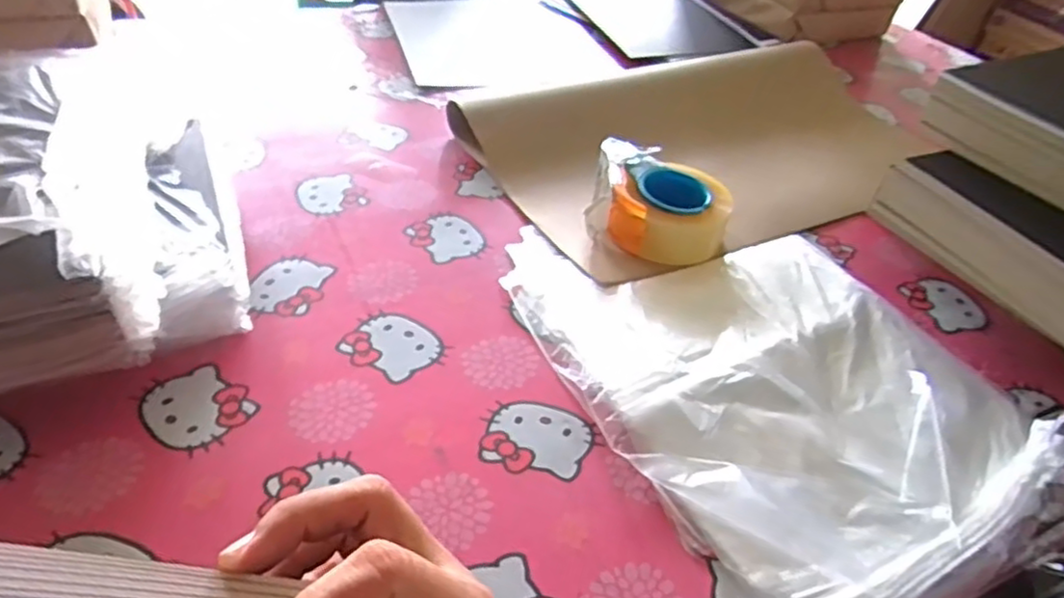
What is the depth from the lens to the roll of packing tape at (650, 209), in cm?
73.5
